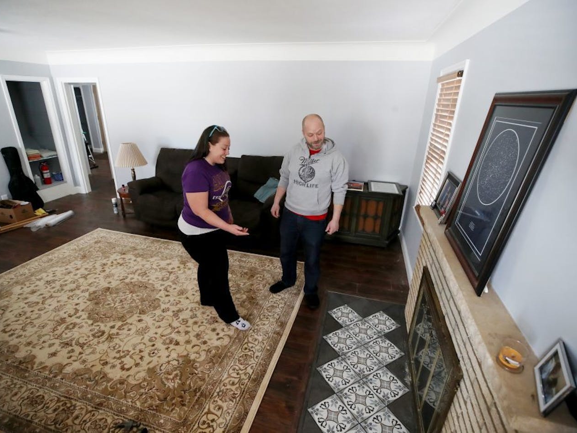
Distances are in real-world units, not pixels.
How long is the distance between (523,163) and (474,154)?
0.49 metres

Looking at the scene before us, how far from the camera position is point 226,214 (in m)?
1.99

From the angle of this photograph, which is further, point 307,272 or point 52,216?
point 52,216

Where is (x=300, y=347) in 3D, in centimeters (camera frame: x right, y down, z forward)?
(9, 95, 211)

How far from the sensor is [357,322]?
2.35 meters

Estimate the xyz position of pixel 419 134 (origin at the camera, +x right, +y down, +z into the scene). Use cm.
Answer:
(155, -97, 347)

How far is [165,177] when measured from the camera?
414cm

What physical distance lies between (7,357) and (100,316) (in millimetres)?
573

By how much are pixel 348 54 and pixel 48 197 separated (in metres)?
5.10

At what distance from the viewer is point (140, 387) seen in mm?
1783

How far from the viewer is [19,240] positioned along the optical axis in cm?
345

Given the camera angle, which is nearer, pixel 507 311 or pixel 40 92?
pixel 507 311

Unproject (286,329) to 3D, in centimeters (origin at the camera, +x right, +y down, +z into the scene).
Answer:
(-2, 88, 225)

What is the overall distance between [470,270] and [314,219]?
1165 millimetres

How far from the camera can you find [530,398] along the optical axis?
0.78 metres

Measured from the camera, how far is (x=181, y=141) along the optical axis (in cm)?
435

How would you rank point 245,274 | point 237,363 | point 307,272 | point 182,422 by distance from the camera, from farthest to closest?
point 245,274 → point 307,272 → point 237,363 → point 182,422

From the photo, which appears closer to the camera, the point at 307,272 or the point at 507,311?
the point at 507,311

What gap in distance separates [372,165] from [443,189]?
1759 millimetres

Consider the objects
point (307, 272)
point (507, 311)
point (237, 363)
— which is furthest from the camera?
point (307, 272)

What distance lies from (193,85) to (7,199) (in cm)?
314

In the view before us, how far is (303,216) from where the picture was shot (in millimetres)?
2226

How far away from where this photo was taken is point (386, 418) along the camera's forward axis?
166cm
